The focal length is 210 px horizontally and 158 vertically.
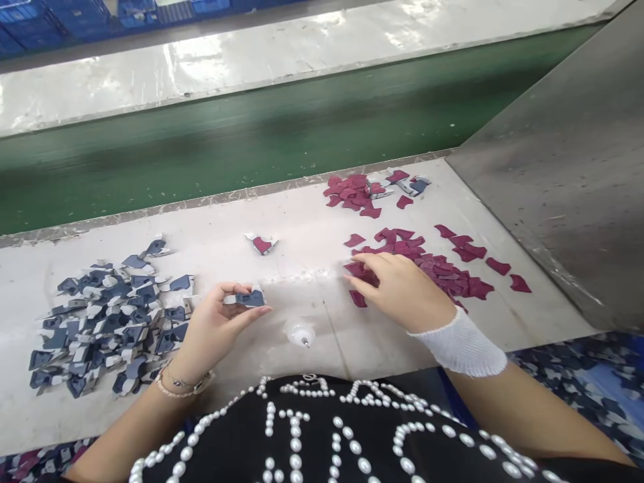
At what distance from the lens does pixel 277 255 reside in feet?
1.163

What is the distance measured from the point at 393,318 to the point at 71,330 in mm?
445

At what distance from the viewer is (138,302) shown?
0.903ft

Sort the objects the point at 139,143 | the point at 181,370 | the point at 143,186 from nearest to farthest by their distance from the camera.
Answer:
1. the point at 181,370
2. the point at 143,186
3. the point at 139,143

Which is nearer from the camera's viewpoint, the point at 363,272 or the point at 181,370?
the point at 181,370

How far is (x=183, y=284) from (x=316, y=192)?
32.0 cm

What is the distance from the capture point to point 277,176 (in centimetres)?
41.7

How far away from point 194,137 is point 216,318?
0.525 m

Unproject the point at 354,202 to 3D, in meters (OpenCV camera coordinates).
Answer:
(0.054, -0.095, 0.407)

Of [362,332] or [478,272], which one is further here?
[478,272]

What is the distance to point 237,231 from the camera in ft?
1.152

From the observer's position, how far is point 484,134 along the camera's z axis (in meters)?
0.398

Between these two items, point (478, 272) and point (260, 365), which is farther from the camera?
point (478, 272)

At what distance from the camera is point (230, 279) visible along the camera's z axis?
32.5 cm

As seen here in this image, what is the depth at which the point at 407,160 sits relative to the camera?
1.555 ft

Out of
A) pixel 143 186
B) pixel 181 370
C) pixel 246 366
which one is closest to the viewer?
pixel 181 370

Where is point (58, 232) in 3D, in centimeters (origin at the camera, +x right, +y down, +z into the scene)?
(-51.4, -2.2, 29.4)

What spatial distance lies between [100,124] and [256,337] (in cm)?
76.7

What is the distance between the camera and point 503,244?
1.428 feet

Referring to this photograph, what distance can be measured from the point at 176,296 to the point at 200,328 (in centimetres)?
11.9

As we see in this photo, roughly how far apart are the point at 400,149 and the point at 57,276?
74.6cm

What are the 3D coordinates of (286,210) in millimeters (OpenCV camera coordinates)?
(-66, -77, 385)

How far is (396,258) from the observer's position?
1.008 feet
